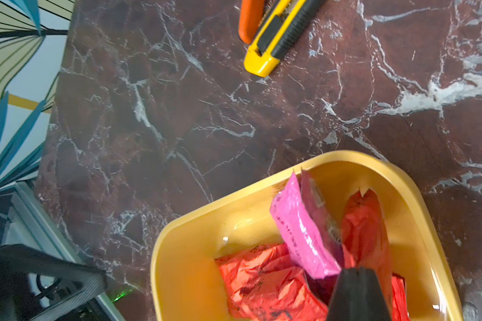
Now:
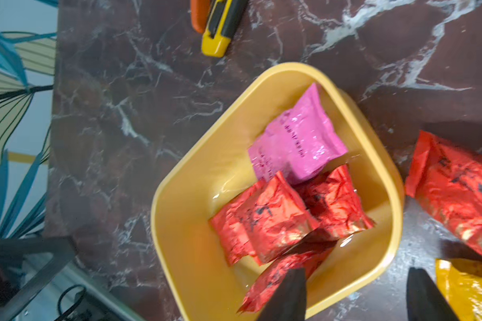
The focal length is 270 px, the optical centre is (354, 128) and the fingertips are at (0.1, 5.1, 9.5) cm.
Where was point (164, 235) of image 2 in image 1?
[162, 277]
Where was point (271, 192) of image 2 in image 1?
[293, 291]
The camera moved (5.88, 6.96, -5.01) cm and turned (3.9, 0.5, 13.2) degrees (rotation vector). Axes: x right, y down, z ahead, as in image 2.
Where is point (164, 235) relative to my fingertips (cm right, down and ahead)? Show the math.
Same point in image 1: (162, 277)
Lens distortion: small
With the camera's turn undone = (162, 277) rotated by (-3.9, -0.5, -13.2) degrees = (193, 346)
Disparity in y = 346 - 235 = 111 px
Pixels from centre = 346 - 128 = 218 px
Depth = (focal length · move down - pixels from centre · move ahead) / disparity = (270 · 6.96 - 218 · (-5.01)) / 111 = (1879.2 - (-1092.18)) / 111 = 2971.38 / 111 = 26.8 cm
Right of the camera ≈ -18.9 cm
Down from the camera ≈ 10.0 cm
Offset = (right, down, depth) - fingertips = (-18.9, 10.0, 26.8) - (0.1, 5.1, 9.5) = (-19.0, 4.9, 17.3) cm
If I closed now, would that point be between the fingertips? no
